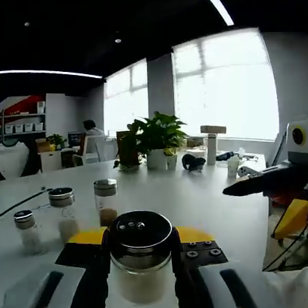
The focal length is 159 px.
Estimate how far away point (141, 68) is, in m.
3.041
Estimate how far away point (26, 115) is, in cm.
360.2
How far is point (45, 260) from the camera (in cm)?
21.7
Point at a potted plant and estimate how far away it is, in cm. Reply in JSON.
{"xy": [156, 138], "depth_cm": 94.0}
